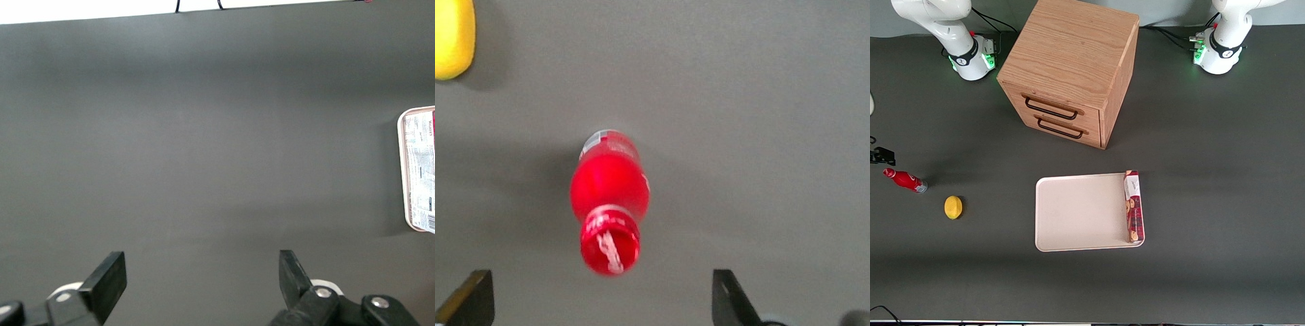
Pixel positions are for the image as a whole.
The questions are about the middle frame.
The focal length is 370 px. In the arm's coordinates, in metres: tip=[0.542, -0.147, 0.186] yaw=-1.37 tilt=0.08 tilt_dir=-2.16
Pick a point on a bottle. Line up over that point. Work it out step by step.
Bottle: pixel (609, 199)
Where the gripper would land: (598, 263)
Gap right in the picture ~ 0.007 m
Gap up in the picture ~ 0.018 m
Picture right, in the arm's axes = (cos(yaw), sin(yaw)) = (cos(-1.37), sin(-1.37)) = (0.199, -0.980)
Picture up, in the arm's axes = (-sin(yaw), cos(yaw)) = (0.980, 0.199)
Move = gap right * picture right + gap up * picture up = 0.007 * (0.199, -0.980) + 0.018 * (0.980, 0.199) = (0.019, -0.003) m
New position = tip + move = (0.542, -0.147) + (0.019, -0.003) = (0.561, -0.150) m
Distance to move = sqrt(0.019**2 + (-0.003)**2) = 0.019 m
Lined up to begin with (within 0.02 m)? 0.019 < 0.02, so yes
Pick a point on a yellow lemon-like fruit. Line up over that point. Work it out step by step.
Yellow lemon-like fruit: pixel (437, 21)
Where the gripper would land: (598, 263)
Gap right in the picture ~ -0.114 m
Gap up in the picture ~ 0.124 m
Picture right, in the arm's axes = (cos(yaw), sin(yaw)) = (cos(-1.37), sin(-1.37)) = (0.199, -0.980)
Picture up, in the arm's axes = (-sin(yaw), cos(yaw)) = (0.980, 0.199)
Move = gap right * picture right + gap up * picture up = -0.114 * (0.199, -0.980) + 0.124 * (0.980, 0.199) = (0.099, 0.136) m
New position = tip + move = (0.542, -0.147) + (0.099, 0.136) = (0.641, -0.011) m
Distance to move = sqrt(0.099**2 + 0.136**2) = 0.168 m
Lined up to begin with (within 0.02 m)? 0.168 >= 0.02, so no
